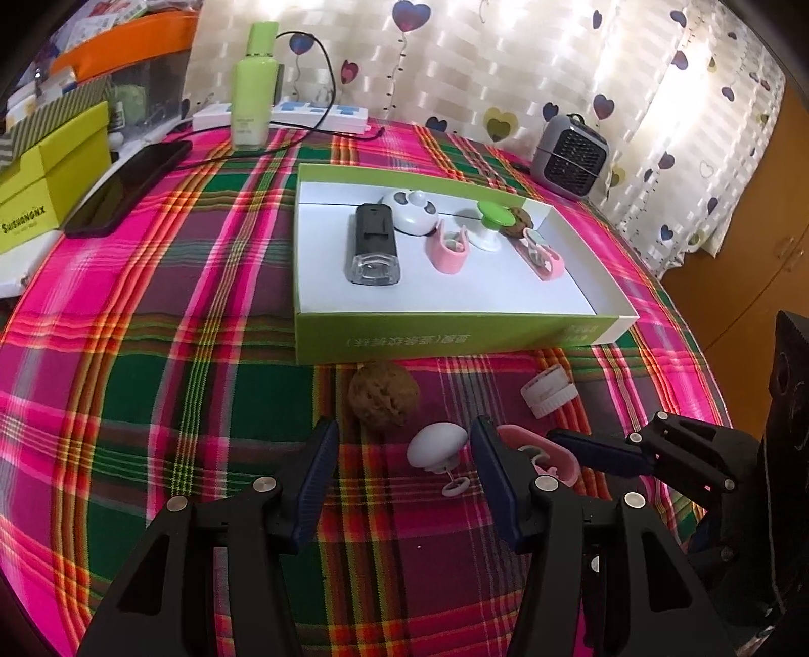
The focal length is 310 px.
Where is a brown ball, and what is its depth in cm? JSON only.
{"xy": [383, 393], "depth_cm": 11.9}
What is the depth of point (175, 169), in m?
0.211
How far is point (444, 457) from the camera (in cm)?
11.2
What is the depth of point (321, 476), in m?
0.089
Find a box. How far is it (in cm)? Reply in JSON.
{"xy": [490, 316], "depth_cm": 13.7}
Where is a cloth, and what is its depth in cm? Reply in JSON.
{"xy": [150, 375], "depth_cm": 11.2}
